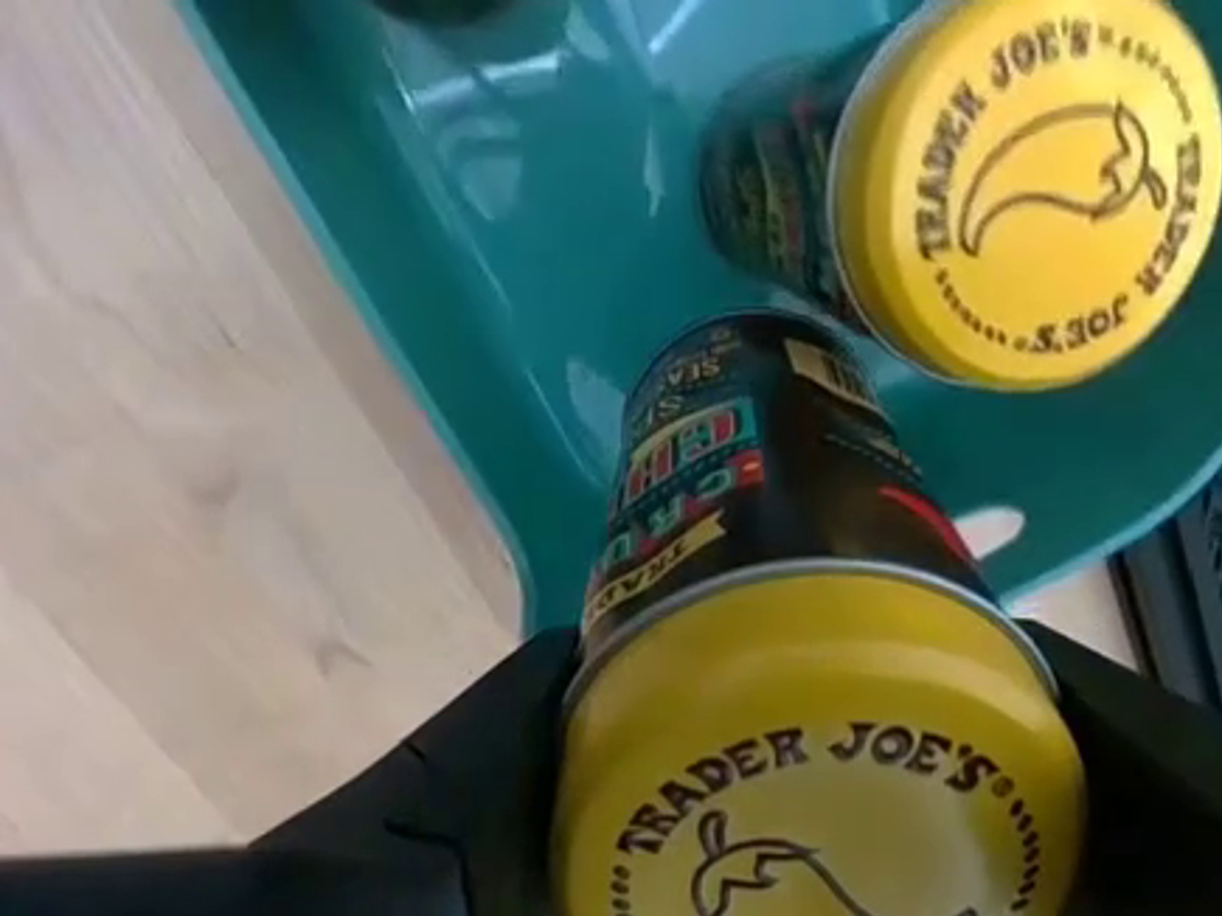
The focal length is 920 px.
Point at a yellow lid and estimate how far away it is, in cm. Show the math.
Location: (1029, 153)
Edge pixels: (832, 195), (1220, 195)
Size in pixels = 1220 − 832 = 388 px
True size ≈ 4.7 cm
Depth = focal length × true size ÷ size in pixels = 920 × 4.7 ÷ 388 = 11.1 cm
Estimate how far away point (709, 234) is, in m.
0.204
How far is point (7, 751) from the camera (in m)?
0.230
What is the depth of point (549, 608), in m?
0.173
